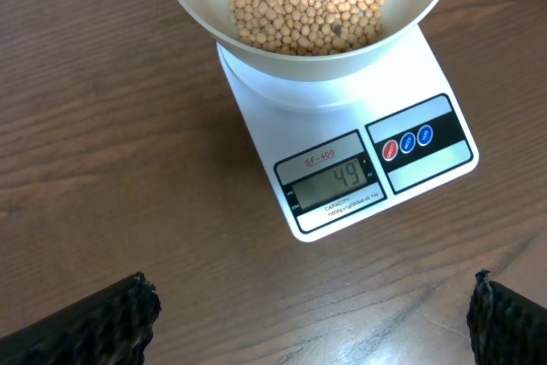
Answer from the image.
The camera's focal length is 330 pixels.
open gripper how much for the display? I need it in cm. 1.9
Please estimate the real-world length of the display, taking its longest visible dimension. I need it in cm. 5.2
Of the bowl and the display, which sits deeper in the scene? display
